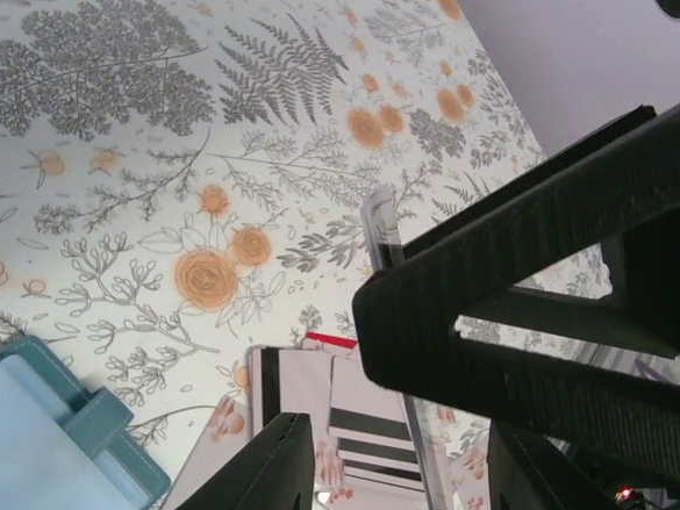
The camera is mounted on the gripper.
Input: From where this photo was taken, how far away is the spot at pixel (x=364, y=99), in centimeters?
Output: 47.3 cm
Input: From where this photo was taken, how far away is the spot at pixel (x=197, y=461), in centimeters?
Output: 28.5 cm
Input: From where this photo was taken, how far away is the spot at pixel (x=33, y=339), in centimeters?
Output: 25.9 cm
Input: From where this photo was taken, how far away is the spot at pixel (x=466, y=188), in centimeters?
Output: 52.0 cm
